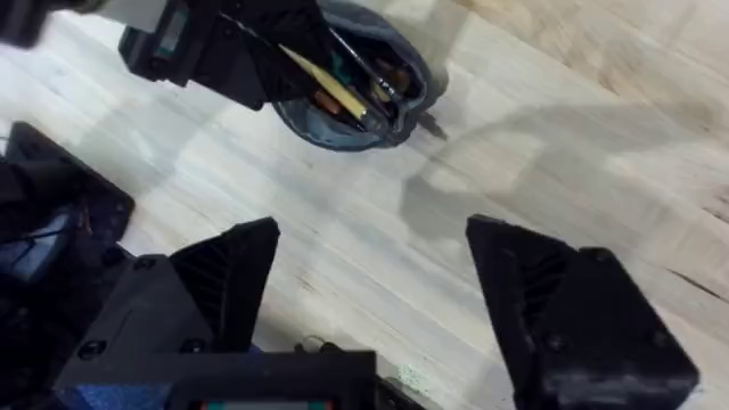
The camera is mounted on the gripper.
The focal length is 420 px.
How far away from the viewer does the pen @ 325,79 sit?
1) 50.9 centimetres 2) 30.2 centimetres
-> 2)
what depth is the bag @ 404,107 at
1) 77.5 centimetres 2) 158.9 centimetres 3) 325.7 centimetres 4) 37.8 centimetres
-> 4)
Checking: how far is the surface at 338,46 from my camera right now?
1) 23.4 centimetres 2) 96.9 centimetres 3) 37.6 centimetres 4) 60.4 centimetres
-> 3)
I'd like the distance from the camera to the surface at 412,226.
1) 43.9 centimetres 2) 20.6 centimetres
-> 1)
